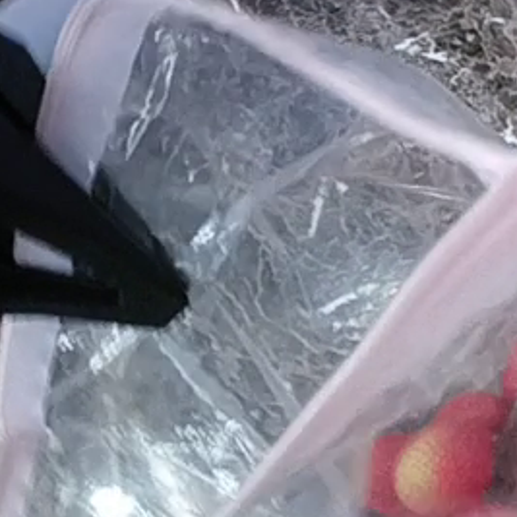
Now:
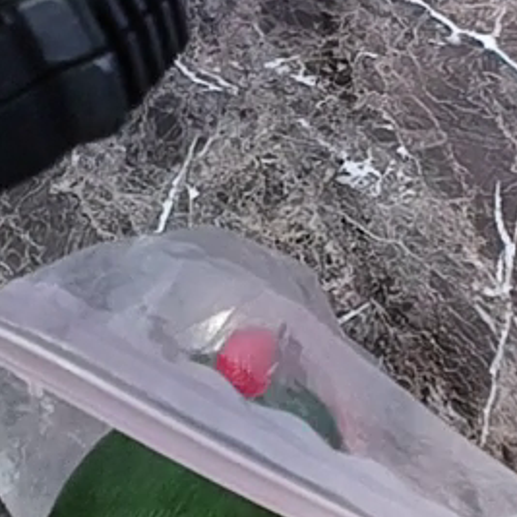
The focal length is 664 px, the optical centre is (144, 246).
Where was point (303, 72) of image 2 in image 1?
[433, 49]
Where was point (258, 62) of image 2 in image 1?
[388, 46]
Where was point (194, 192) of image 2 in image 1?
[342, 186]
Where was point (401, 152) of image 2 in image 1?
out of view
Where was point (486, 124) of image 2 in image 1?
out of view
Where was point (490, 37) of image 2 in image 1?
out of view
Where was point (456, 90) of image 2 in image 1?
out of view
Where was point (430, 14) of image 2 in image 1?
out of view
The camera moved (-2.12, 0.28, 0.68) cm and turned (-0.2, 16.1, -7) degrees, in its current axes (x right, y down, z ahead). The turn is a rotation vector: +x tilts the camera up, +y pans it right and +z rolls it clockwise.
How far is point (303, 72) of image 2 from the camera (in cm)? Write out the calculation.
Same point in image 1: (433, 49)
Lens distortion: too large to triangulate
Depth ≈ 47.6 cm
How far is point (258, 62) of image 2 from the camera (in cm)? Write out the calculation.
Same point in image 1: (388, 46)
Lens distortion: too large to triangulate
Depth ≈ 49.2 cm
